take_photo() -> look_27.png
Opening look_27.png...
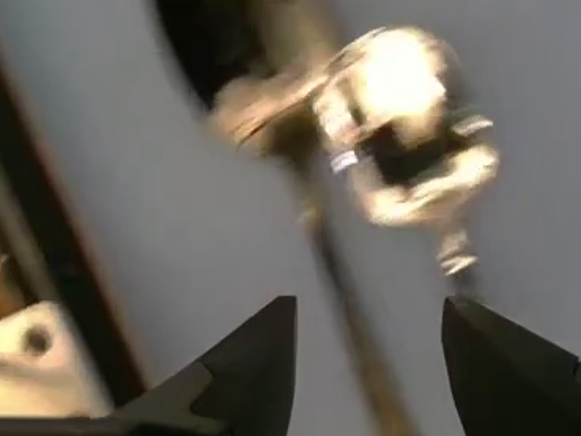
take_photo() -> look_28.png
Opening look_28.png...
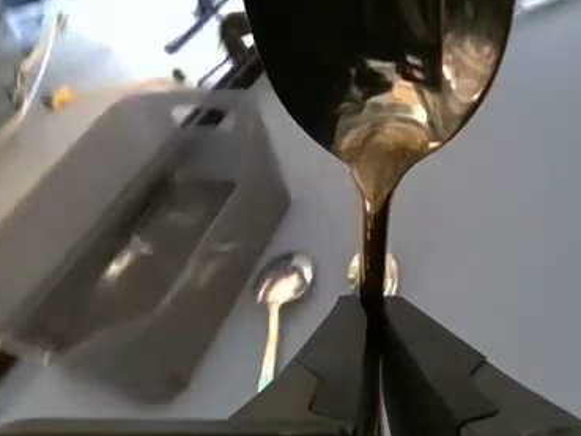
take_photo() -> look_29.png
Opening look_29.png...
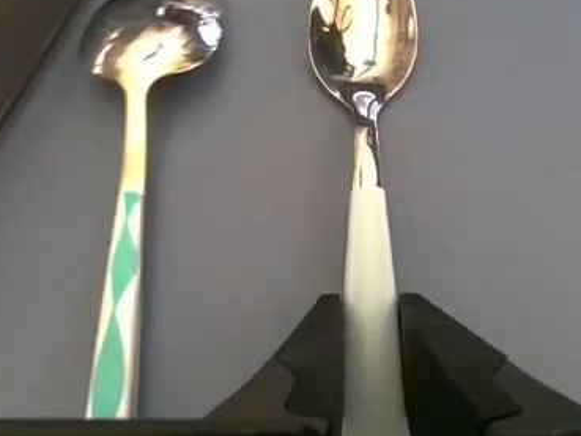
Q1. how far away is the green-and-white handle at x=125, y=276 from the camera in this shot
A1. Maybe 9.7 cm.

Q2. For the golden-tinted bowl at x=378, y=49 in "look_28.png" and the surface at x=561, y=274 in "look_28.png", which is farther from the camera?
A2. The surface at x=561, y=274 in "look_28.png" sits farther back.

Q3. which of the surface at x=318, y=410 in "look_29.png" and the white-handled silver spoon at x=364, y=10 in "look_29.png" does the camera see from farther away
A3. The white-handled silver spoon at x=364, y=10 in "look_29.png" is further away.

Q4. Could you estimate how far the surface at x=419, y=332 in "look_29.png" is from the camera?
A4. Somewhere near 8.5 cm.

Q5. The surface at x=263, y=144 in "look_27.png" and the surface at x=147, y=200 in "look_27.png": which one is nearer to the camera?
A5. The nearer one is the surface at x=263, y=144 in "look_27.png".

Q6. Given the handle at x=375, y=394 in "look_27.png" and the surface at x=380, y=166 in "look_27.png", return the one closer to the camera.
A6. The surface at x=380, y=166 in "look_27.png" is nearer.

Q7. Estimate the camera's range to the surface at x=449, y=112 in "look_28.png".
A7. Somewhere near 8.8 cm.

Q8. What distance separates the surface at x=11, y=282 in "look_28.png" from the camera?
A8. It's roughly 32.4 cm from the lens.

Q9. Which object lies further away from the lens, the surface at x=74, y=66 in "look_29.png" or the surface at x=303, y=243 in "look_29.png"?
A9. My answer is the surface at x=74, y=66 in "look_29.png".

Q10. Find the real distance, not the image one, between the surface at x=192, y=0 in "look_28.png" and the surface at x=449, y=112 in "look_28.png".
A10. It comes to 340.2 cm.

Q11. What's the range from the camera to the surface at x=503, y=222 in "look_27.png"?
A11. That's 12.3 cm.

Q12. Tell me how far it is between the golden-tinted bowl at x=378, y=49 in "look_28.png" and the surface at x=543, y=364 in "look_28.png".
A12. They're about 19.7 cm apart.

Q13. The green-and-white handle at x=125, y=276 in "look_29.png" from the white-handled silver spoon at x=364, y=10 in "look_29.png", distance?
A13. The distance is about 7.7 cm.

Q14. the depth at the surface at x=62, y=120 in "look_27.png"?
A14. Approximately 15.8 cm.

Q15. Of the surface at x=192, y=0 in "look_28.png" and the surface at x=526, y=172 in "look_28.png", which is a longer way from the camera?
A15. the surface at x=192, y=0 in "look_28.png"

